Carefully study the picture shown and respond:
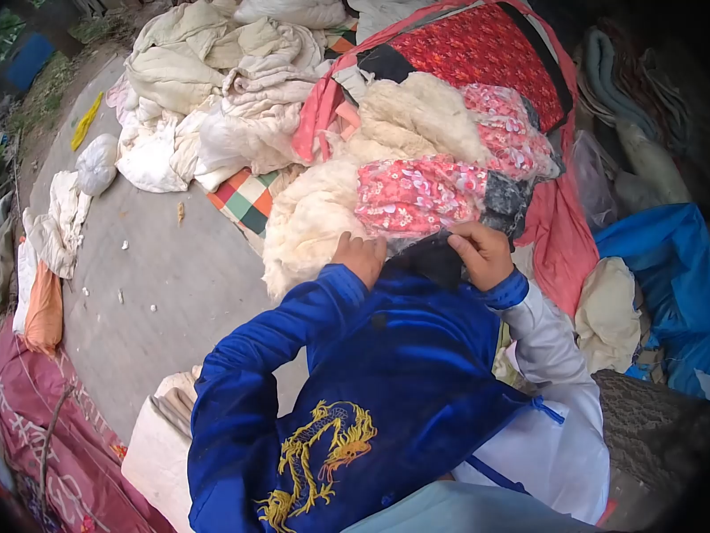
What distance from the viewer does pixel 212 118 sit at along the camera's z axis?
0.834m

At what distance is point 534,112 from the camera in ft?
1.731

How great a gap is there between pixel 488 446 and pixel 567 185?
122.6 centimetres

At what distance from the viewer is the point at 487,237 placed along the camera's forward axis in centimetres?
33.8

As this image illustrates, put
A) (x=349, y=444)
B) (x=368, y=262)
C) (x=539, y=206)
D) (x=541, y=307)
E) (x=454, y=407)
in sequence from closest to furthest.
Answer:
1. (x=349, y=444)
2. (x=454, y=407)
3. (x=541, y=307)
4. (x=368, y=262)
5. (x=539, y=206)

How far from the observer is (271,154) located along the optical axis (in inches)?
38.12

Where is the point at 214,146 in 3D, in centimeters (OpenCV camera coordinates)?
(-54.9, -46.6, 89.1)

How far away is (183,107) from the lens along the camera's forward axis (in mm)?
982

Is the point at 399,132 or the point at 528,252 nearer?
the point at 399,132

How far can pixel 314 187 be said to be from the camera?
0.599 metres

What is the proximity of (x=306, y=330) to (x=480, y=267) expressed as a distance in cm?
28.5

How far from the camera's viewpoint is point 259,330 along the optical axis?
40.8cm

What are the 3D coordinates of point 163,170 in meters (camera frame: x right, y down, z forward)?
(-0.904, -0.447, 0.996)

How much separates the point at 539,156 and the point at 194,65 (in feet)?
4.813

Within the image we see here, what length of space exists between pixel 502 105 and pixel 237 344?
750mm

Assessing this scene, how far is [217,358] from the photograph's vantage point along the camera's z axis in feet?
1.207

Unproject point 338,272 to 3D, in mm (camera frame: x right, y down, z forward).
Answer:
(-29, 10, 465)

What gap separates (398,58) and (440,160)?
15.25 inches

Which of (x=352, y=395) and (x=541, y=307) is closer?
(x=352, y=395)

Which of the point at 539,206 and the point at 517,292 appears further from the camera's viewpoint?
the point at 539,206

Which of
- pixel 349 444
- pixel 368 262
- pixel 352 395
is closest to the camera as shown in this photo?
pixel 349 444

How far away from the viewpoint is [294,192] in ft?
2.057

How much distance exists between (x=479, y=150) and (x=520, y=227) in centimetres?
25.3
